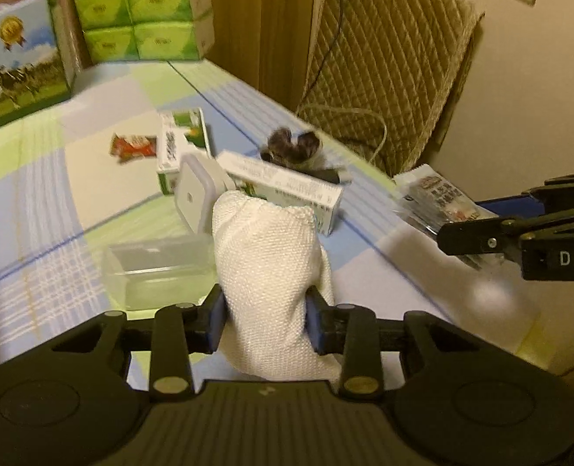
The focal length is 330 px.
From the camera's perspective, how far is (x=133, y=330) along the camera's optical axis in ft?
0.276

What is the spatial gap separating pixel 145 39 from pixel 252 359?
0.610 m

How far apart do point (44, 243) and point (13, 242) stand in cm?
4.6

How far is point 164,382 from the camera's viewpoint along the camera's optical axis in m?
0.060

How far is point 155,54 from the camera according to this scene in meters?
0.520

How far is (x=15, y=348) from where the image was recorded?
19.5cm

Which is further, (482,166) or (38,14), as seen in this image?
(482,166)

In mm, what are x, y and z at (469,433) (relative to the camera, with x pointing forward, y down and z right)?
(43, 36, 33)

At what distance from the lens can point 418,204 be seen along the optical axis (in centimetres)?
18.2

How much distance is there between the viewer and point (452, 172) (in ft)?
2.598

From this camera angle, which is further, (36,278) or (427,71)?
(427,71)

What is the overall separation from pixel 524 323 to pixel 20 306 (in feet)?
1.570

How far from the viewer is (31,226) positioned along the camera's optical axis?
0.276 meters

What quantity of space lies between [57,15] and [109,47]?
0.532ft

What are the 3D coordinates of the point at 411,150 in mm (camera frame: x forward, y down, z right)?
(738, -196, 305)

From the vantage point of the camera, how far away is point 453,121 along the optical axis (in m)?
0.710

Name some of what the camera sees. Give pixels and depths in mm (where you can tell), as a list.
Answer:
- clear plastic box (157,271)
- table (35,197): 302 mm
- quilted chair (388,66): 681 mm
- red packet (133,145): 343 mm
- white knitted pouch (267,258): 127 mm

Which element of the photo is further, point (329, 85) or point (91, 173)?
point (329, 85)
